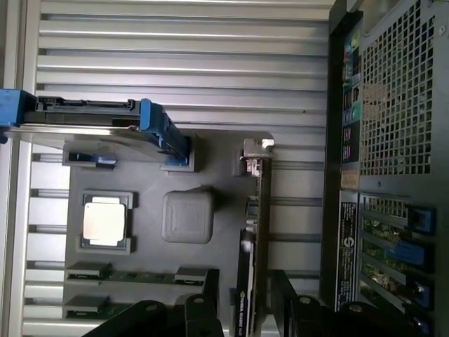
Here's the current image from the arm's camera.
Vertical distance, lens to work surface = 30.3 cm
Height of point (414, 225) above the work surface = 13.2 cm
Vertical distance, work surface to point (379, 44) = 8.5 cm
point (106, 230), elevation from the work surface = 2.3 cm
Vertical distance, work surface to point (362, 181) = 6.2 cm
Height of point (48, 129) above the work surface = 15.5 cm
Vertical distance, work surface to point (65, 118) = 15.8 cm
